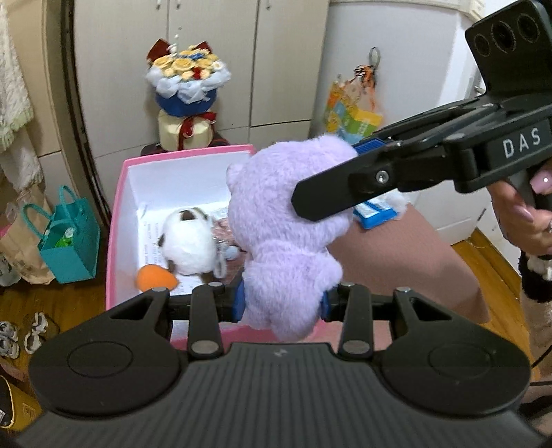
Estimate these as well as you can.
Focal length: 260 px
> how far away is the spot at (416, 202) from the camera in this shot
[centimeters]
92.1 cm
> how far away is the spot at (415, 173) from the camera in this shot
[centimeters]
8.2 cm
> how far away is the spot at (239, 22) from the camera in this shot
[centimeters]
79.8 cm
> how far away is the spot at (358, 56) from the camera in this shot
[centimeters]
89.3 cm
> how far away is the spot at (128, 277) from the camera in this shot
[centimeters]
24.9 cm
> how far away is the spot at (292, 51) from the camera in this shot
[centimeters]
98.5 cm
